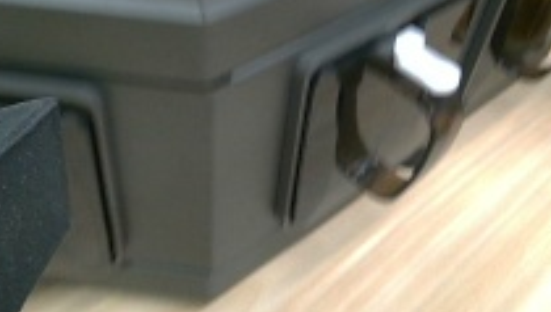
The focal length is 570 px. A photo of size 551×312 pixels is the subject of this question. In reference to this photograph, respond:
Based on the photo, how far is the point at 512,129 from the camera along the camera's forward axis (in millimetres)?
243

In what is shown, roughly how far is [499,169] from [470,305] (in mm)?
65

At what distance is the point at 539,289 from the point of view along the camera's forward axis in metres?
0.195

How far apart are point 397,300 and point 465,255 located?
32 millimetres

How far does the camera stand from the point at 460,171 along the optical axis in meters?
0.226

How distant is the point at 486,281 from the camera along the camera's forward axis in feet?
0.639

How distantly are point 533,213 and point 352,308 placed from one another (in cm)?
8.2

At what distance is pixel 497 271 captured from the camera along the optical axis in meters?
0.198

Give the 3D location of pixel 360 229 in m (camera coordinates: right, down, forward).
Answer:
(0.030, 0.025, 0.204)

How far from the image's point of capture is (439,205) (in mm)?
215

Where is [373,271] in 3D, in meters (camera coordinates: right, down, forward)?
(0.032, 0.038, 0.194)

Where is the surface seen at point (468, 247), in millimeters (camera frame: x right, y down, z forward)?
(67, 31, 203)

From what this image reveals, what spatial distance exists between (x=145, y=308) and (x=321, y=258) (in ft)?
0.193

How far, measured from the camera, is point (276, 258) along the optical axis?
0.636ft

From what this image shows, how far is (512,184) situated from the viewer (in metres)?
0.224

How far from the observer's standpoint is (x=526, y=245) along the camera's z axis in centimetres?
20.6
